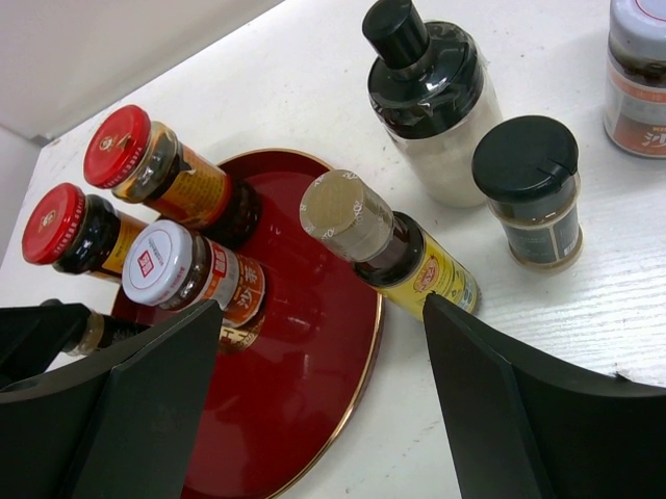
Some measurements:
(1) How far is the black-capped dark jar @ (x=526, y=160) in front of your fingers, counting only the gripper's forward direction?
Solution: 0.055 m.
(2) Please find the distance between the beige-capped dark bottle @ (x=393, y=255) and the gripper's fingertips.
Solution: 0.041 m.
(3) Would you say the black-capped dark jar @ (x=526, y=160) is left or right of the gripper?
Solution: Right.
